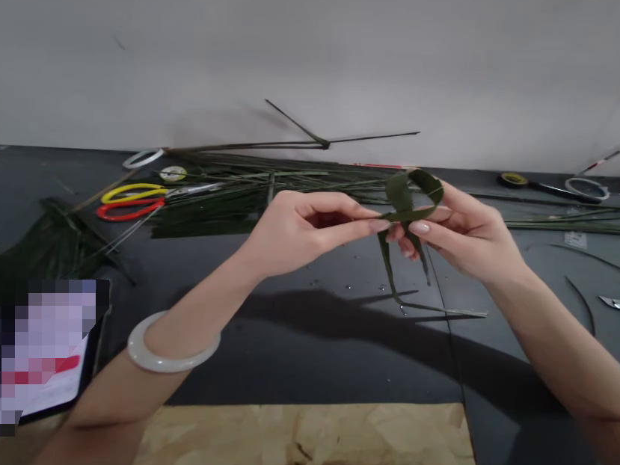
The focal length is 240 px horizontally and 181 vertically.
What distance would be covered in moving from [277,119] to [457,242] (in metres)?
0.449

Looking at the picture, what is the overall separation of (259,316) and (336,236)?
9.03 inches

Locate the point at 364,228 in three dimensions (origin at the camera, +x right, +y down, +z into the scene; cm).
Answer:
(3.9, -0.4, 16.3)

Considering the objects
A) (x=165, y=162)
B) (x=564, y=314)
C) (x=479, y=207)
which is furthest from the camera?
(x=165, y=162)

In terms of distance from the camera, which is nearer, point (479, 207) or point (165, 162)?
point (479, 207)

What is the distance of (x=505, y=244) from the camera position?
15.9 centimetres

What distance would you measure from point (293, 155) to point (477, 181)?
437 millimetres

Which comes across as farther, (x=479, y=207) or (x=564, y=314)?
(x=564, y=314)

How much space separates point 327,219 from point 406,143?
0.425m

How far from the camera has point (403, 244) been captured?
18.1 centimetres

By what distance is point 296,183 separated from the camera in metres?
0.476

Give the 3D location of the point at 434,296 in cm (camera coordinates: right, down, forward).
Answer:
(18.1, 12.2, 33.0)

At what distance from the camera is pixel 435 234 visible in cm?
16.0

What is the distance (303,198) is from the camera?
0.548 feet

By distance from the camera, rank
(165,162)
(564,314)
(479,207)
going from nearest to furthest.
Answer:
(479,207)
(564,314)
(165,162)

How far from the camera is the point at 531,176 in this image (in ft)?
1.701

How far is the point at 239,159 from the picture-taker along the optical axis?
532 millimetres

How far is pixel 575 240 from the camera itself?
0.394 meters

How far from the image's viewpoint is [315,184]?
478 millimetres

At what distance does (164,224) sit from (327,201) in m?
0.368

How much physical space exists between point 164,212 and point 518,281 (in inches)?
19.58

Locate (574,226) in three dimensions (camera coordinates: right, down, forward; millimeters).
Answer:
(520, -16, 413)
